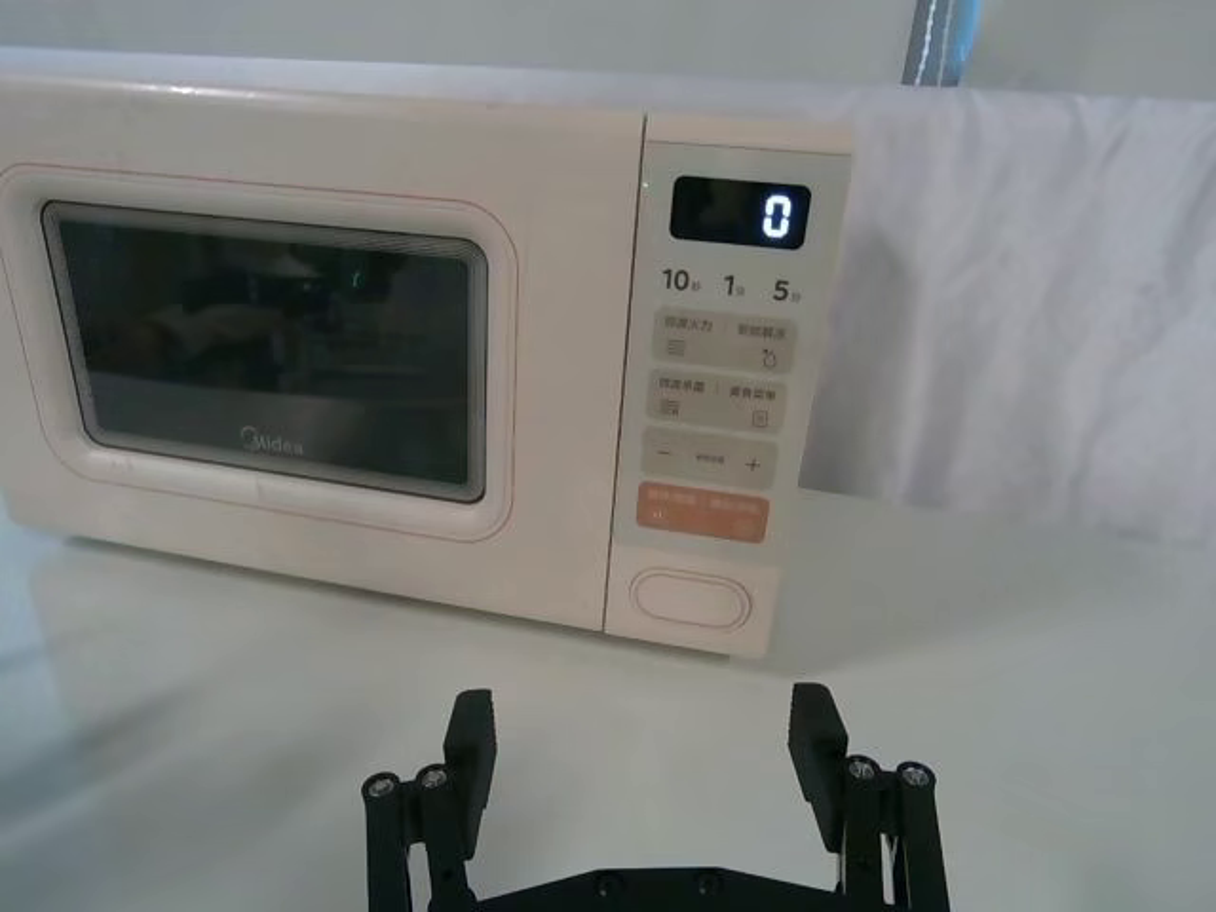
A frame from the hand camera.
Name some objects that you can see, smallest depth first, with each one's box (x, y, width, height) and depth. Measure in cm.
cream microwave oven: [0, 49, 851, 607], 33.2 cm
white cloth: [802, 91, 414, 452], 58.5 cm

